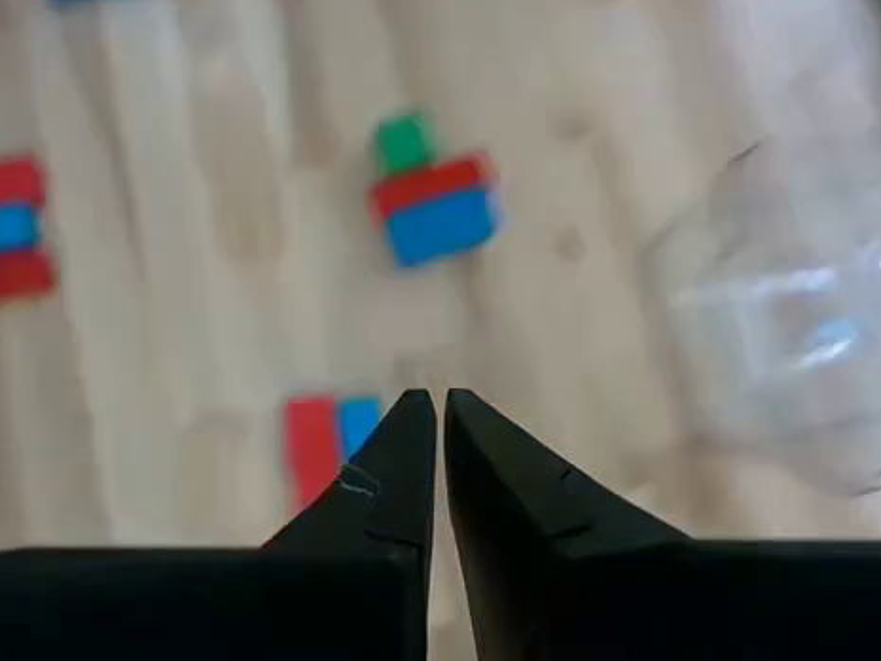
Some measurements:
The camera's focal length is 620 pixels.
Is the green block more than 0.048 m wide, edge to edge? No
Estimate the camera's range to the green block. 0.360 m
